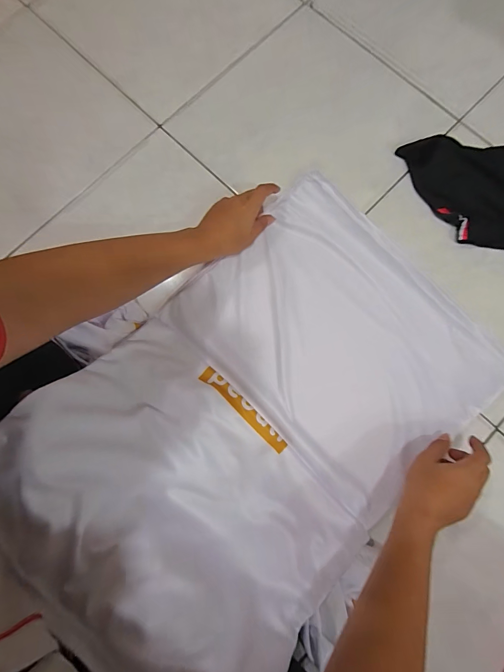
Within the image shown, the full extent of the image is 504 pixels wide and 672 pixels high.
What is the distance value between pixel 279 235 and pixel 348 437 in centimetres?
35.5

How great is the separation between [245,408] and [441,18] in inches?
32.21

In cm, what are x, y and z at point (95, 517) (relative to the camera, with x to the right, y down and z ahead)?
(-18.0, 21.8, 40.4)

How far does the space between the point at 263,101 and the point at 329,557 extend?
0.784 meters

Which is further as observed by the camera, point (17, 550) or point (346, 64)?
point (346, 64)

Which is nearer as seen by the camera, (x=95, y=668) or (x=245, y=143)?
(x=95, y=668)

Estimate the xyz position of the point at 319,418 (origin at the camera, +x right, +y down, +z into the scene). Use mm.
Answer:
(115, 136, 525)

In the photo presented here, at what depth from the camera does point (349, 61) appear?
2.125ft

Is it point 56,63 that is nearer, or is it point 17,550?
point 17,550

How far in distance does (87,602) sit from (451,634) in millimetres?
538

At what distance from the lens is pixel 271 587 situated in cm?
42.4

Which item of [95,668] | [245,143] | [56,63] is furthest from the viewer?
[56,63]

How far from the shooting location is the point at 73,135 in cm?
70.2

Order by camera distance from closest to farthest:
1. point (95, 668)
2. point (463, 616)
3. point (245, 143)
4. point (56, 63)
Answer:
point (95, 668), point (463, 616), point (245, 143), point (56, 63)

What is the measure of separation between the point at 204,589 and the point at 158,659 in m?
0.073

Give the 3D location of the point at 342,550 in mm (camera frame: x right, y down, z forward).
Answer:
(134, 310, 455)

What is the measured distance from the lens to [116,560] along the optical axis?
40.0 centimetres

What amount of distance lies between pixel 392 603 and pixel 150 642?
26.6 centimetres

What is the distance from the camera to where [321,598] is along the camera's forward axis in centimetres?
42.6

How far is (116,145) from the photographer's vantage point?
681mm

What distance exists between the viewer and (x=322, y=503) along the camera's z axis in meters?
0.481

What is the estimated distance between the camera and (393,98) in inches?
24.60

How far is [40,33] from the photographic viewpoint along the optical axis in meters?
0.744
